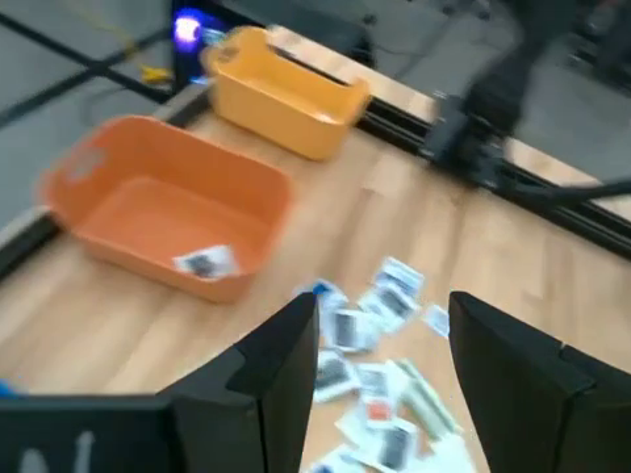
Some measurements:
The camera sees point (350,363) at a depth of 42 centimeters.
The depth of point (138,384) is 37 centimeters.
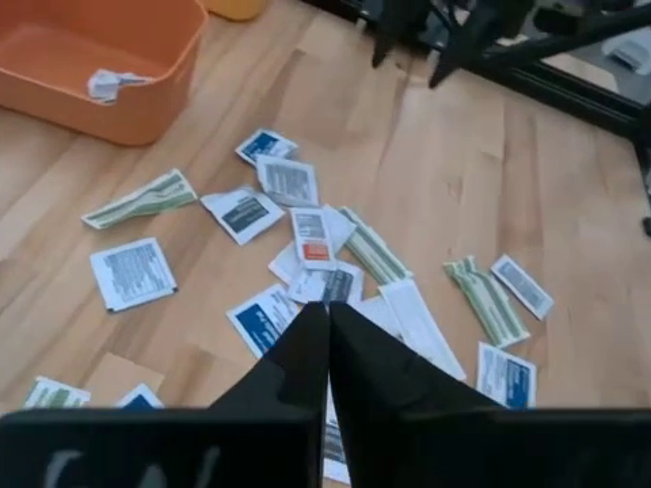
The camera sees point (235,373) at a depth of 29 centimeters.
The depth of point (171,397) is 27 centimeters.
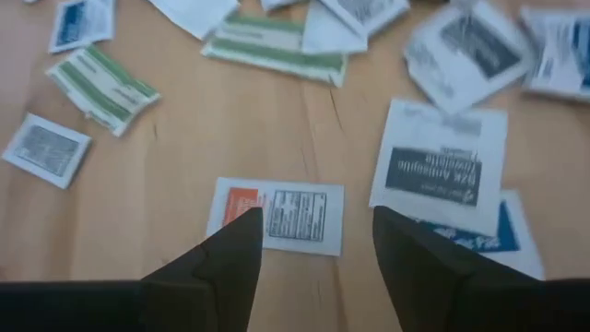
The camera sees point (136,122) at a depth of 17 centimeters.
The depth of point (425,282) is 7 centimeters.
